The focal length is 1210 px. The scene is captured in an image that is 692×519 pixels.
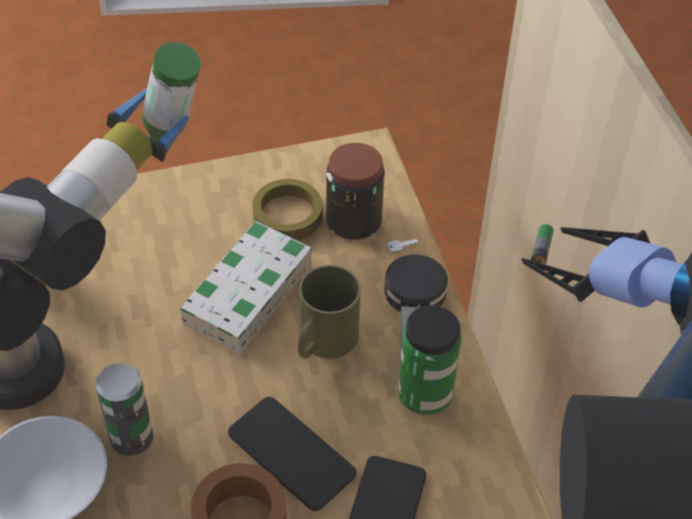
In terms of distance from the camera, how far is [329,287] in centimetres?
158.8

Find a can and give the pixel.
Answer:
(415, 282)

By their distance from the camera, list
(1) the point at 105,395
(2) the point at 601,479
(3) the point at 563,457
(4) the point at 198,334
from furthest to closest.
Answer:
(4) the point at 198,334, (1) the point at 105,395, (3) the point at 563,457, (2) the point at 601,479

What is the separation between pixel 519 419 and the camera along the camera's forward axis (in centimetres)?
214.1

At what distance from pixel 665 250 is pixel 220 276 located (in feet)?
2.035

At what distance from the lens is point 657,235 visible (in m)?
1.445

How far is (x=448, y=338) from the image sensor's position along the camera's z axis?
142.5 centimetres

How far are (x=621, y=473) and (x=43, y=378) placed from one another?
3.005ft

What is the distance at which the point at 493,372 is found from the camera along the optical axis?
7.350ft

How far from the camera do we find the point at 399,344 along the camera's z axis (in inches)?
62.95

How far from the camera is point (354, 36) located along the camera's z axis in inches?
121.23

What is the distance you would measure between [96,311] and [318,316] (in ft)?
1.053

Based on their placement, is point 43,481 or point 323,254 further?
point 323,254

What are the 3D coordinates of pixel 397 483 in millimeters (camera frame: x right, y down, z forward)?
(62, 271, 1459)

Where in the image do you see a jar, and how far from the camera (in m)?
(355, 190), 1.628 m

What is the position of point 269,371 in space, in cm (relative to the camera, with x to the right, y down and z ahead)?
(-9.9, 14.5, 156.9)

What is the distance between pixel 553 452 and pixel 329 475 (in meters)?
0.643

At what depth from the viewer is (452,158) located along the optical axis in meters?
2.812

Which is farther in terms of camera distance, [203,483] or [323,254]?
[323,254]
